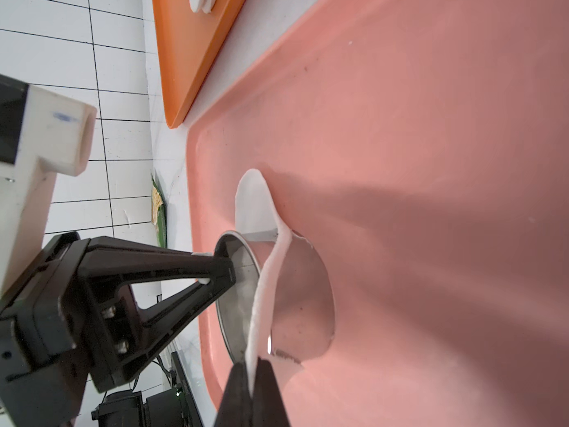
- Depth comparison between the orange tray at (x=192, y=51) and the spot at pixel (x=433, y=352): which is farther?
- The orange tray at (x=192, y=51).
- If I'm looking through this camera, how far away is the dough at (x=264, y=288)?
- 4.1 inches.
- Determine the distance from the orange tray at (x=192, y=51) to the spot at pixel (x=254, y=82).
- 6.7 inches.
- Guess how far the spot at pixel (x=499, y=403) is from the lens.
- 3.2 inches.
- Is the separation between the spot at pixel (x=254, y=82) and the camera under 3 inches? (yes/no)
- No.
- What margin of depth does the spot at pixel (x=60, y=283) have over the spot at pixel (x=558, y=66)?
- 1.7 inches.
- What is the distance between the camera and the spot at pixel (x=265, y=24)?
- 6.7 inches.
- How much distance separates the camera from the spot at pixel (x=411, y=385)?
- 4.0 inches.
